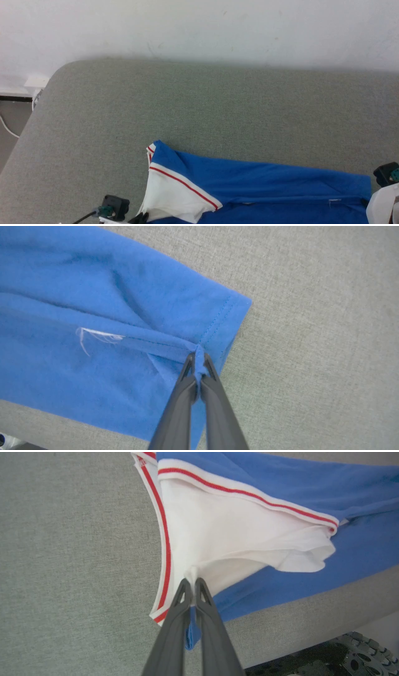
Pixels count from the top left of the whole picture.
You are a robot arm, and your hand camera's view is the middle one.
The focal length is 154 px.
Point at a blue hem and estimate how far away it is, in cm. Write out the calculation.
Pixel: (218, 319)
Endpoints: (79, 421), (133, 240)
Size in pixels = √((133 − 79)² + (421 − 240)²) = 189 px
Physical size ≈ 14.2 cm
Depth = focal length × physical size ÷ size in pixels = 154 × 14.2 ÷ 189 = 11.6 cm
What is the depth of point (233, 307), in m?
0.118
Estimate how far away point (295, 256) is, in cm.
13.4
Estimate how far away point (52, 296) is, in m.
0.107
